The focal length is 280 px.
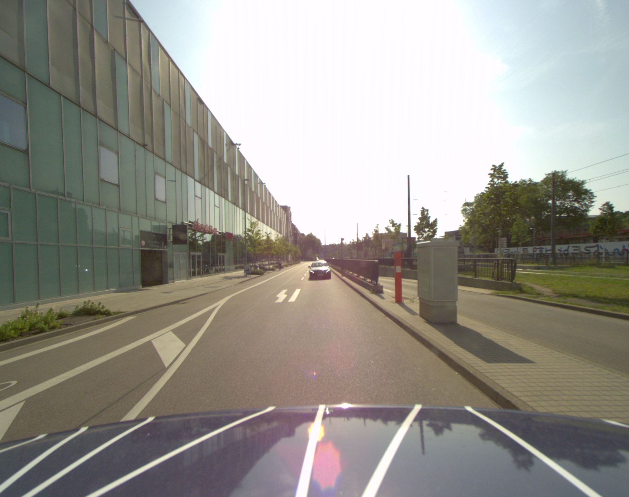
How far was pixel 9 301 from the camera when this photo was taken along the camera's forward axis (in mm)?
10590

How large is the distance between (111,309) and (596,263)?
34.3 metres

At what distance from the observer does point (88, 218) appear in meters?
14.4

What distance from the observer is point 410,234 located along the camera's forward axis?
2926 centimetres

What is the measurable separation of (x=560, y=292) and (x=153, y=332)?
45.3ft

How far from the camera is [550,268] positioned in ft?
72.1

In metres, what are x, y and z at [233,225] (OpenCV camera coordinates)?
(-10.55, -2.97, 38.14)

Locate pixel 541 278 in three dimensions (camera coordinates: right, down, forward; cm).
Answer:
(1221, 163, 1482)

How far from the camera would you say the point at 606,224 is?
2347 cm

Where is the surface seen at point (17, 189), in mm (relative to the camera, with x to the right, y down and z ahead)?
(-11063, -2190, 11112)

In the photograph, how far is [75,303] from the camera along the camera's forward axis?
1261 cm

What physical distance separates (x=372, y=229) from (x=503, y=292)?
1341 inches

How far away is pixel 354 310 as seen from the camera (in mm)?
8643

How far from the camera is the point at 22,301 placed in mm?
11031

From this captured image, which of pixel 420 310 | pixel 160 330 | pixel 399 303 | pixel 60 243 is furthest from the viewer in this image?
pixel 60 243

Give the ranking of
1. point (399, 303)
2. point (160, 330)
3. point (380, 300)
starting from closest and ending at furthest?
1. point (160, 330)
2. point (399, 303)
3. point (380, 300)

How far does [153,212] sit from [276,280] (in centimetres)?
1058

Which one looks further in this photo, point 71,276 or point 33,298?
point 71,276

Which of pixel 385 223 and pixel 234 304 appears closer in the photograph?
pixel 234 304

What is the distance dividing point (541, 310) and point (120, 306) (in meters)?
15.0

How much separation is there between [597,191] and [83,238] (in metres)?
91.4

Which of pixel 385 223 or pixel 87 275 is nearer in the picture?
pixel 87 275

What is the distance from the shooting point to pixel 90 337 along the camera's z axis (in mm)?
7149
